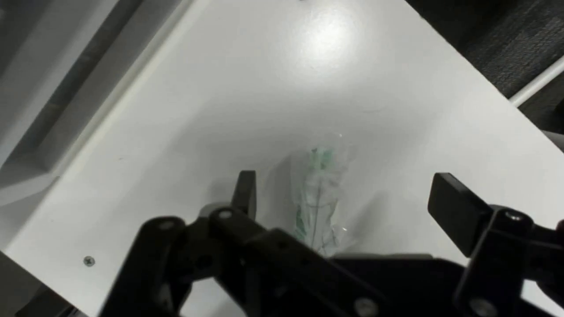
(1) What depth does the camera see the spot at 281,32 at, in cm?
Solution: ~18.8 centimetres
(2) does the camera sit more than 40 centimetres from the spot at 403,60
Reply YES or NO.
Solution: NO
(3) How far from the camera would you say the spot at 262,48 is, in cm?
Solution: ~19.1 centimetres
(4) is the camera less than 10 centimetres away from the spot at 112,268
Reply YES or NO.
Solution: NO
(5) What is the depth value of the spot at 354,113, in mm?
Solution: ~195 millimetres
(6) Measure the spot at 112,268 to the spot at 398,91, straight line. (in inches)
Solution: ~8.8 inches
